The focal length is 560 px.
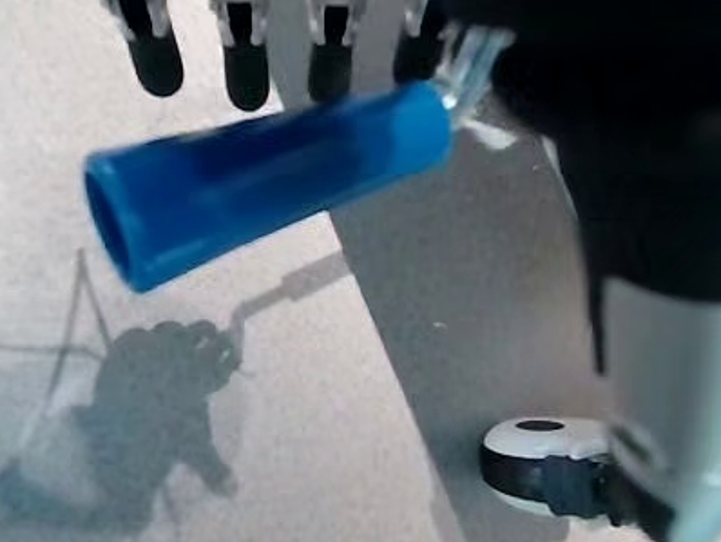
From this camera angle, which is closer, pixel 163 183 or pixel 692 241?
pixel 692 241

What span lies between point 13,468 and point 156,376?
0.11m

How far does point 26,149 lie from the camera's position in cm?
39.9

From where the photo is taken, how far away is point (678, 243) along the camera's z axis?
4.48 inches

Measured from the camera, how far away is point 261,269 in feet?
1.56

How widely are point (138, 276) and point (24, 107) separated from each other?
35.0 centimetres

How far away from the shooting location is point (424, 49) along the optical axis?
0.695 feet

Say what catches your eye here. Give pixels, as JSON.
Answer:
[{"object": "blue crank handle", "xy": [269, 180]}]

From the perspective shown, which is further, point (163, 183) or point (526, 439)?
point (526, 439)

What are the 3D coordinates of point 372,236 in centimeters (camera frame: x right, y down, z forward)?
(0.9, -3.2, 54.0)

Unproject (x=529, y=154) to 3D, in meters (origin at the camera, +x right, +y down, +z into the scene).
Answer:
(0.193, -0.133, 0.677)

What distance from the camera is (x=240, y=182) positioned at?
0.15 m

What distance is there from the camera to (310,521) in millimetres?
455

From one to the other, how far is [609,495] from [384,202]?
31.4 cm

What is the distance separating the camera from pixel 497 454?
514 millimetres

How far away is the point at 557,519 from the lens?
0.59 metres

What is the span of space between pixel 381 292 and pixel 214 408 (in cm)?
19.0

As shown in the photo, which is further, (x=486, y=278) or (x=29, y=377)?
(x=486, y=278)
